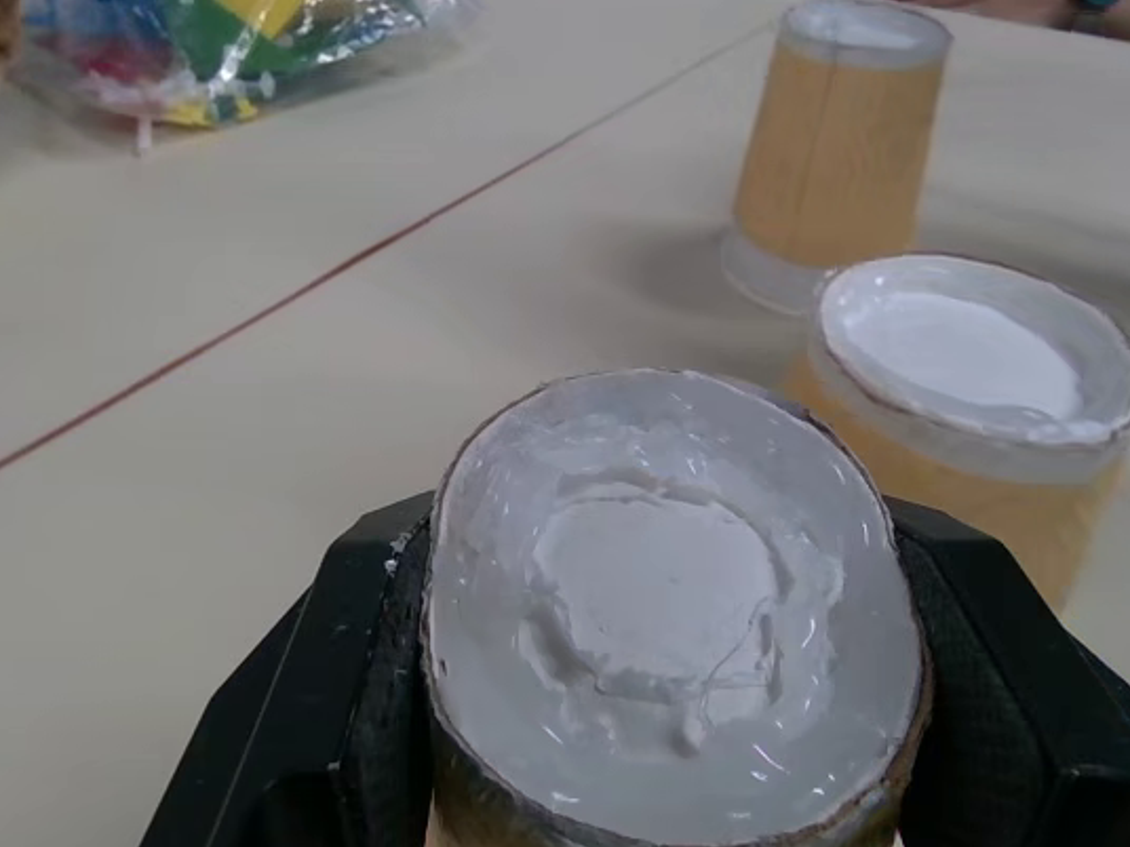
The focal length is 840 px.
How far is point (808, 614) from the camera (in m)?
0.074
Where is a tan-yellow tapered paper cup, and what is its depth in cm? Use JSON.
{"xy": [675, 652], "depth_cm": 7.2}
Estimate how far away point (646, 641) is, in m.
0.072
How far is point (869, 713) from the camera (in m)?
0.068
